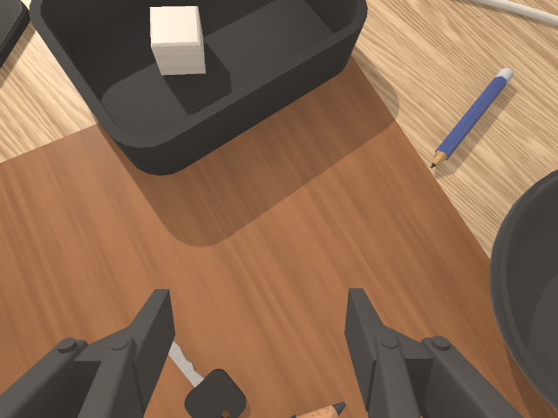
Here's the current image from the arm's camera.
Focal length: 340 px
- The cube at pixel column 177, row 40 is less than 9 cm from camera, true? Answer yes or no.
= no
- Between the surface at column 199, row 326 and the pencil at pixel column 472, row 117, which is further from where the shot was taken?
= pencil at pixel column 472, row 117
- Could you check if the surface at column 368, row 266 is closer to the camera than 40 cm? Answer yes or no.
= yes
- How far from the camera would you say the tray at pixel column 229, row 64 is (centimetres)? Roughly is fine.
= 21
